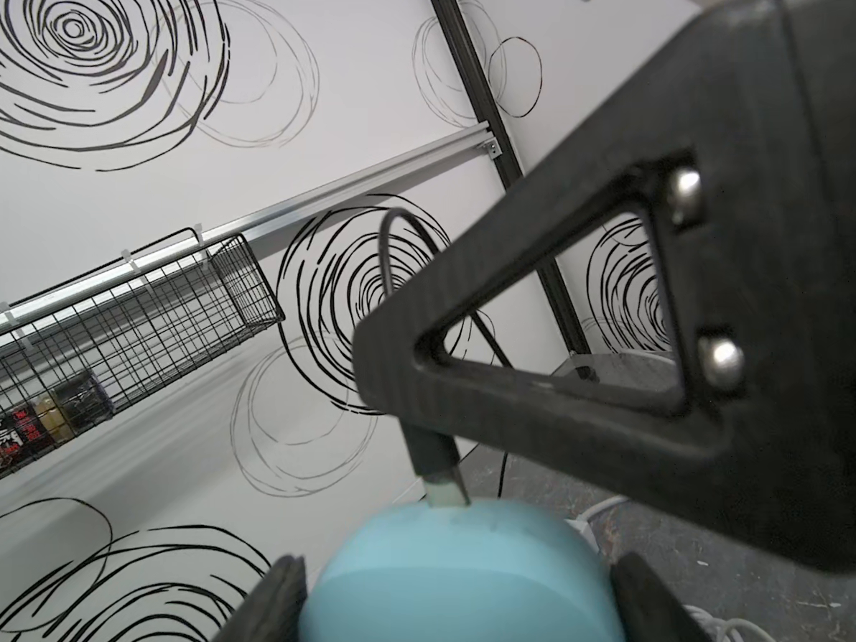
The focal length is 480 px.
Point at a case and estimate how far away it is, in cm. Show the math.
Position in the image: (464, 610)
Edges: (304, 607), (615, 607)
Apparent size = 615 - 304 = 311 px
True size ≈ 5.1 cm
Depth = focal length · true size / apparent size = 480 · 5.1 / 311 = 7.9 cm
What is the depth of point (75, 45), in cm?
53.5
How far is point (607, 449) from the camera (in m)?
0.071
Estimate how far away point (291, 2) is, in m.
0.693
